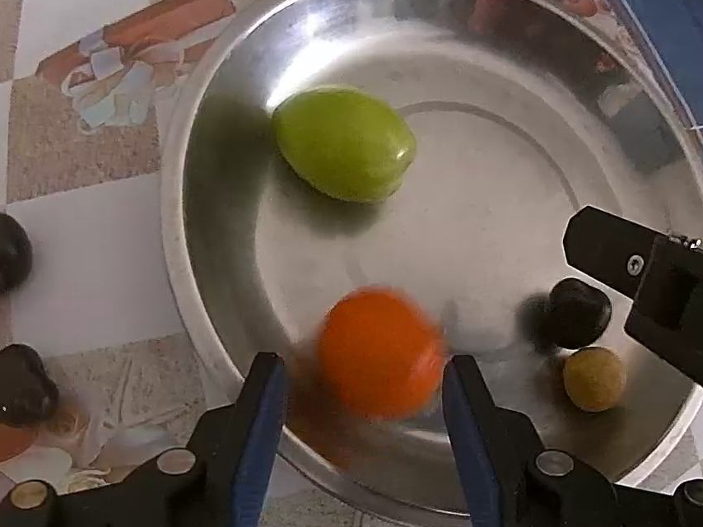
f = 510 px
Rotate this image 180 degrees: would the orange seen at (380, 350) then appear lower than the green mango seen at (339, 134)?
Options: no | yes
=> no
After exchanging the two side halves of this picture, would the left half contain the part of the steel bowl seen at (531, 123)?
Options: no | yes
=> yes
